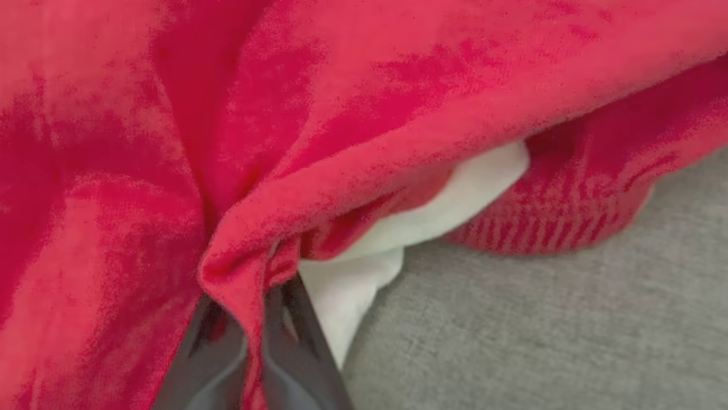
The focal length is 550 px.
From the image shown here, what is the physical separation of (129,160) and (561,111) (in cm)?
6.5

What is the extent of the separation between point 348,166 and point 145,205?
0.033 meters

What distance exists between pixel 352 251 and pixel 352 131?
2.7cm

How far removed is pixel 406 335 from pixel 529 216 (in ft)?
0.110

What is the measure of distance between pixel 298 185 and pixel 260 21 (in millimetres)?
30

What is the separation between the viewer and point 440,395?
107mm

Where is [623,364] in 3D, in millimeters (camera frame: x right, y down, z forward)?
(45, 29, 108)

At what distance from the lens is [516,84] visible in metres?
0.084

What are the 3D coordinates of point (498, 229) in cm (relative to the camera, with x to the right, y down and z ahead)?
(2.6, 0.5, 11.9)

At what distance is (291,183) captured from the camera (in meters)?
0.080

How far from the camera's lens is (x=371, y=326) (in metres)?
0.116

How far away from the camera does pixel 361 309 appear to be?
111 mm

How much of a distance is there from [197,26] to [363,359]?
7.1 cm

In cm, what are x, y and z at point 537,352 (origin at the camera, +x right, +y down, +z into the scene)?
(3.1, 2.8, 11.1)

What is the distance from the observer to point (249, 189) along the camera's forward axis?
88 mm

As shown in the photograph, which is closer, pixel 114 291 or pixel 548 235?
pixel 114 291

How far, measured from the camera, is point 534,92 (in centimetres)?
8.3

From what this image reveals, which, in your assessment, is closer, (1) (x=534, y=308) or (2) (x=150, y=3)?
(2) (x=150, y=3)

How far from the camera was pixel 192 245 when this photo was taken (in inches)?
3.44

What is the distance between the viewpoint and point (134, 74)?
0.253ft

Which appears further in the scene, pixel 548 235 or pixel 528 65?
pixel 548 235
